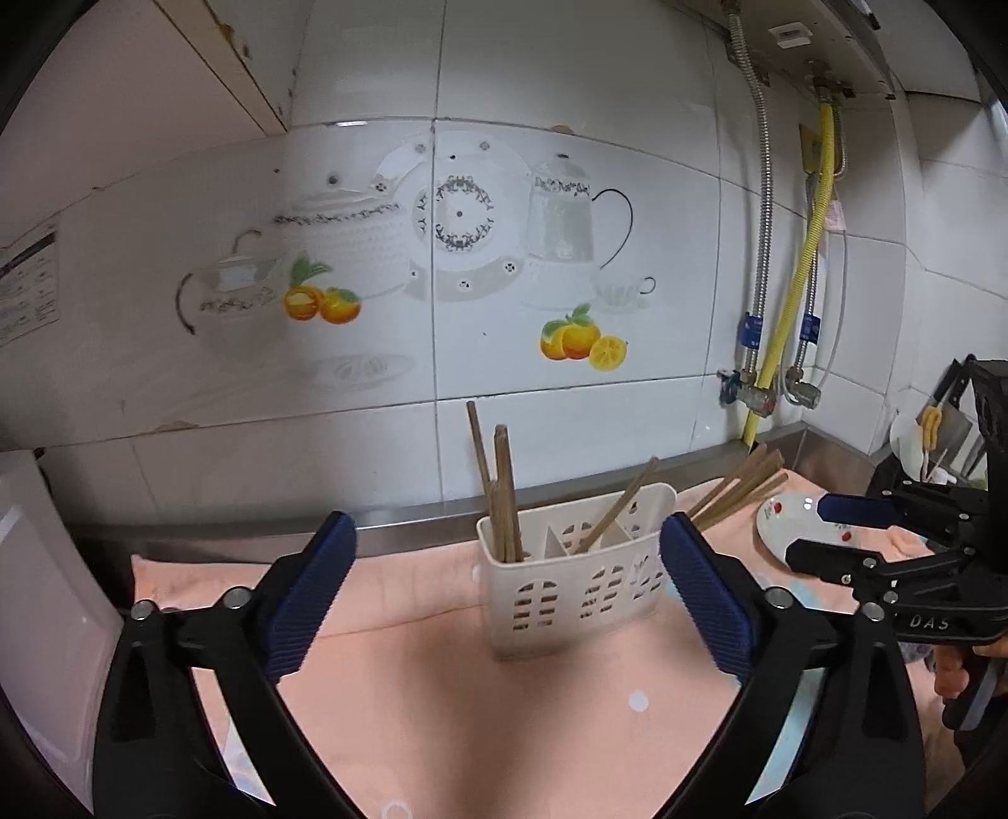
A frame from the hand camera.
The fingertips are 26.6 cm off the countertop.
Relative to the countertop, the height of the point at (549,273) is 33.3 cm.
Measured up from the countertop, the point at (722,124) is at 55.3 cm.
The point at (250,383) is 25.4 cm above the countertop.
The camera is 34.8 cm above the countertop.
